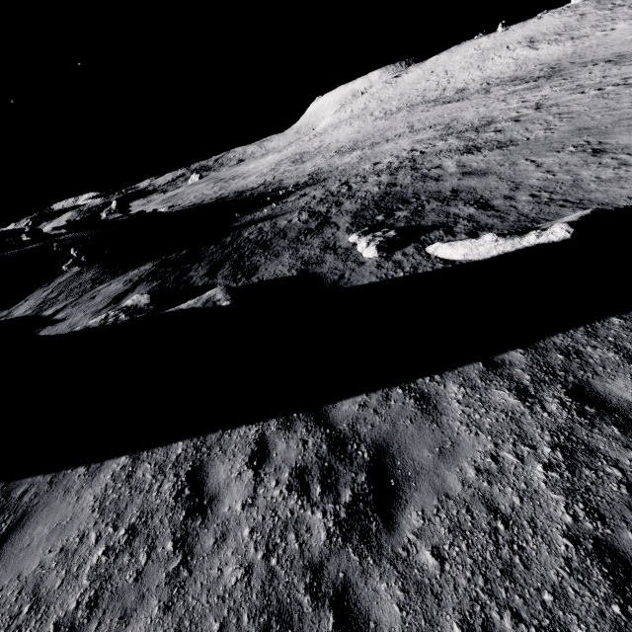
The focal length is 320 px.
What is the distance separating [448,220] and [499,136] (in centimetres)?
1358

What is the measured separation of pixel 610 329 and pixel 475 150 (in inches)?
696

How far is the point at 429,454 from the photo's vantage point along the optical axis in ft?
14.2

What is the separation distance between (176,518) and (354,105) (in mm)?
85771

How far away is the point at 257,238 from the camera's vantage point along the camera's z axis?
52.0ft

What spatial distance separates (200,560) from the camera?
393 cm

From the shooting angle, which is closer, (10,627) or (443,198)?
(10,627)

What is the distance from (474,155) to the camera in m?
18.1

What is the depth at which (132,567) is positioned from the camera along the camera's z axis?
13.3 feet

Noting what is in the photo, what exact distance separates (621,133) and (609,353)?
579 inches

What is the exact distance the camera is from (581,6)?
47469mm

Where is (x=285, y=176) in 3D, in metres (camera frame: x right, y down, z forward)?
(-3.80, -17.65, 39.91)

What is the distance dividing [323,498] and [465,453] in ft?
6.50

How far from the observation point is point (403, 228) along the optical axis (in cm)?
1170

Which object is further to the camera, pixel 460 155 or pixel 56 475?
pixel 460 155

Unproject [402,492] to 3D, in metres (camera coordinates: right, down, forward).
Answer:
(1.09, 2.23, 4.00)

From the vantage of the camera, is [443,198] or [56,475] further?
[443,198]

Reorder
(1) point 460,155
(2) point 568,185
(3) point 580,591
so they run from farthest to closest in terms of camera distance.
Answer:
(1) point 460,155
(2) point 568,185
(3) point 580,591

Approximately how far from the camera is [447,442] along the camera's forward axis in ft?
14.4

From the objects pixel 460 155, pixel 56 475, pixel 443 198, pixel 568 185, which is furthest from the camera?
pixel 460 155

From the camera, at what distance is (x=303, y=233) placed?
14.7 metres

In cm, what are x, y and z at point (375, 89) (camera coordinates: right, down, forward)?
(1399, -5307, 7400)

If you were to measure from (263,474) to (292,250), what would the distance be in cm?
973
